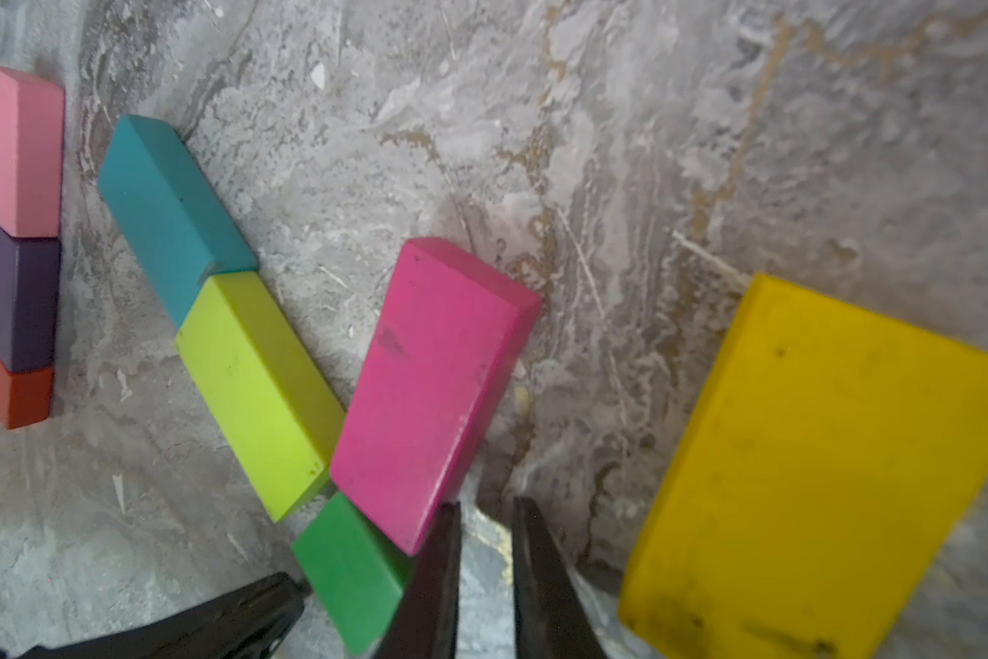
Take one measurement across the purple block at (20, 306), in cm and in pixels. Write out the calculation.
Real size ≈ 6.2 cm
Opposite edges: (17, 373), (24, 238)
Size in the image = √((24 − 17)² + (373 − 238)²) = 135 px
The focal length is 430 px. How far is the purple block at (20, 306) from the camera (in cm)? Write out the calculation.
Distance = focal length × real size / size in the image = 430 × 6.2 / 135 = 19.7 cm
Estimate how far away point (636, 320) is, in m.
0.08
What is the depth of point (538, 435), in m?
0.10
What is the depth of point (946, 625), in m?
0.07
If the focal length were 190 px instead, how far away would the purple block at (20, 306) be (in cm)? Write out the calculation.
Distance = focal length × real size / size in the image = 190 × 6.2 / 135 = 8.7 cm
